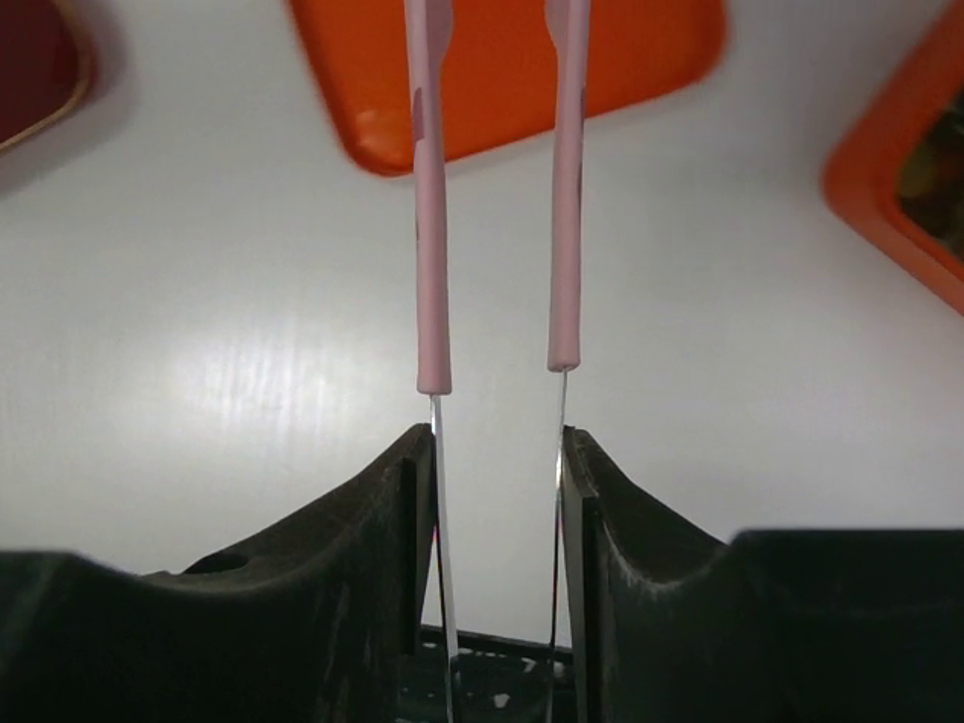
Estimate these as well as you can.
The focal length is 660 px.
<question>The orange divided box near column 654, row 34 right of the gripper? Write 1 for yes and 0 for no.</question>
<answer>1</answer>
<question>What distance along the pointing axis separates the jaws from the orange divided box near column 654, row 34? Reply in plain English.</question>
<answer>Moving straight along its axis, the tool tip reaches the level of the orange divided box near column 654, row 34 after 22.6 cm.</answer>
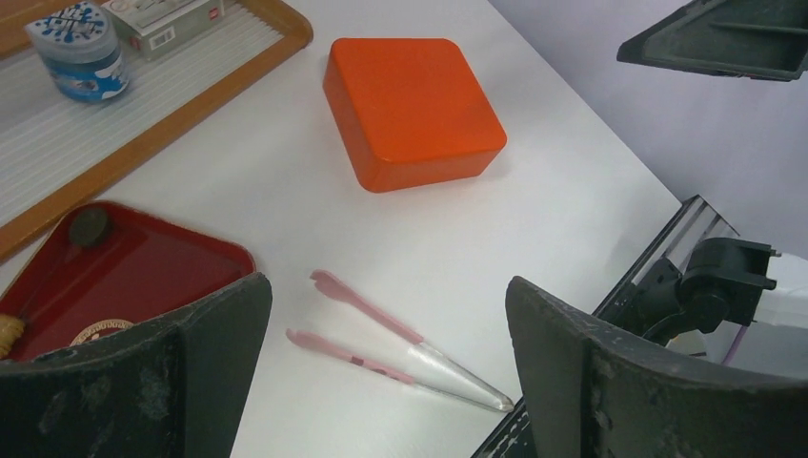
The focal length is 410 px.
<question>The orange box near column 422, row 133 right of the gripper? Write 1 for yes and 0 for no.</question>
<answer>1</answer>
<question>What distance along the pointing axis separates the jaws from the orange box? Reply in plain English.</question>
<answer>Moving straight along its axis, the tool tip reaches the level of the orange box after 29.9 cm.</answer>
